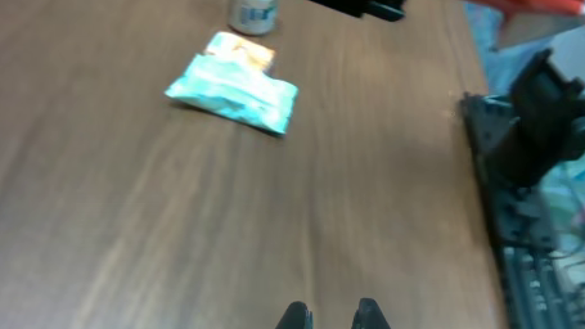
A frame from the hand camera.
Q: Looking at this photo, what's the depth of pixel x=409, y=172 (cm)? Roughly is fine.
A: Approx. 48 centimeters
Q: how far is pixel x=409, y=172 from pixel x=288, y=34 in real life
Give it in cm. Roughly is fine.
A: Approx. 28 centimeters
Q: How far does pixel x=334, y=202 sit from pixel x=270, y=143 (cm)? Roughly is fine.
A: Approx. 10 centimeters
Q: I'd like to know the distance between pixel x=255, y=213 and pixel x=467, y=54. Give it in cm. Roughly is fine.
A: Approx. 48 centimeters
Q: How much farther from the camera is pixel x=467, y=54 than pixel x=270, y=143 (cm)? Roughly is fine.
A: Approx. 20 centimeters
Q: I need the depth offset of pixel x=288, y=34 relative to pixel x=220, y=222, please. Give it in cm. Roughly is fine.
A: Approx. 22 centimeters
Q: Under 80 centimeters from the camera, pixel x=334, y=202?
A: Yes
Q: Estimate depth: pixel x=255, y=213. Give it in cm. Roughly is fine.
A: Approx. 41 centimeters
